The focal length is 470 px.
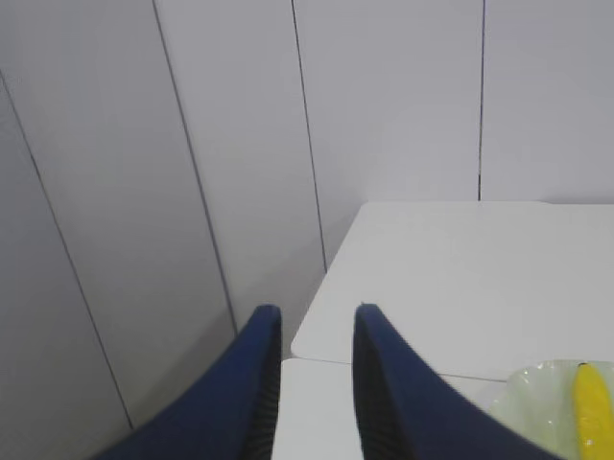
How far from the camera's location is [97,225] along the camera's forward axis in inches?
40.87

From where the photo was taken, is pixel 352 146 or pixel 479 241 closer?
pixel 479 241

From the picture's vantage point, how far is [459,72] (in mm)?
1013

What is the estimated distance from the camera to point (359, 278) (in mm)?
877

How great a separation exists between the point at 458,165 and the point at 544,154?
0.590 ft

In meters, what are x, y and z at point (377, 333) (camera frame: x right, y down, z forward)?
(0.015, 0.025, 0.100)

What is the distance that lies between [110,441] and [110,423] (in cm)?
4.6

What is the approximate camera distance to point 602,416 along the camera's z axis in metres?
0.48

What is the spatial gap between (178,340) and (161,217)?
360 millimetres

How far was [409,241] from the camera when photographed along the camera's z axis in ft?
3.25

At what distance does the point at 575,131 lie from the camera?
1.00 metres

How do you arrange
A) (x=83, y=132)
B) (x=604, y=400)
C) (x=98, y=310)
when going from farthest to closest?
(x=98, y=310) > (x=83, y=132) > (x=604, y=400)

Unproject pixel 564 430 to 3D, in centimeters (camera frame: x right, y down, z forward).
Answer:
(27.8, 23.4, 51.5)

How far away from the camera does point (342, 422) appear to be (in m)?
0.57

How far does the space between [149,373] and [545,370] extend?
991mm

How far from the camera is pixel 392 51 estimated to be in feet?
3.38

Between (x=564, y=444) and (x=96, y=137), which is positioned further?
(x=96, y=137)
